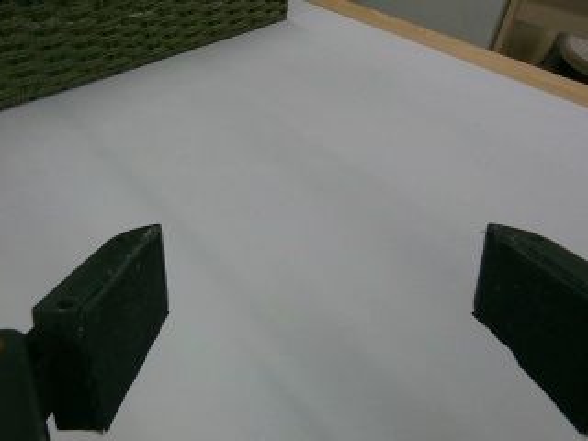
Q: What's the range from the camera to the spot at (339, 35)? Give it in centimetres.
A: About 47.4cm from the camera.
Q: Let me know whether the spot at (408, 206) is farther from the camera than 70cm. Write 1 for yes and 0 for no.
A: 0
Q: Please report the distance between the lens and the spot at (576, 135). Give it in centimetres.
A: Around 33.7cm.
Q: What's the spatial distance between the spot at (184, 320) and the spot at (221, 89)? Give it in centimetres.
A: The distance is about 24.9cm.
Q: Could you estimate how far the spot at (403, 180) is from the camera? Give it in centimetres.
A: Roughly 29.4cm.
